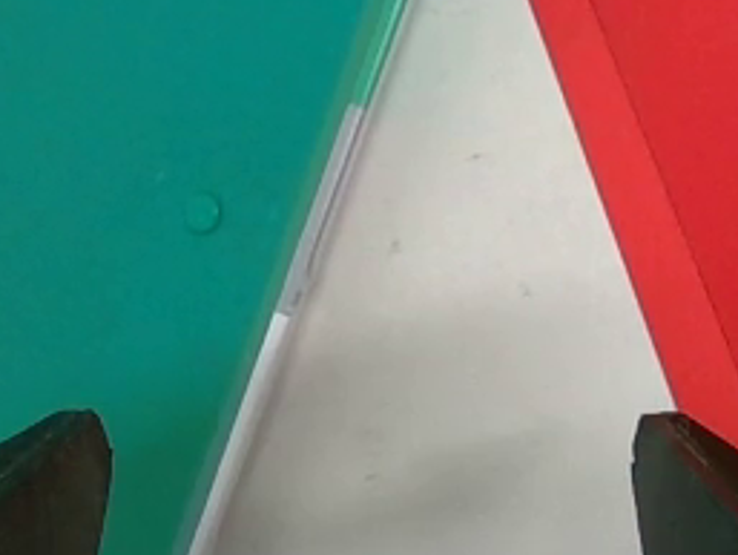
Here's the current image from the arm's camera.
sensor-to-point <604, 412> distance ... 21.5 centimeters
line length point <604, 412> to point <173, 467> ... 8.5 centimeters
Euclidean point <325, 185>–point <682, 277> ... 6.9 centimeters
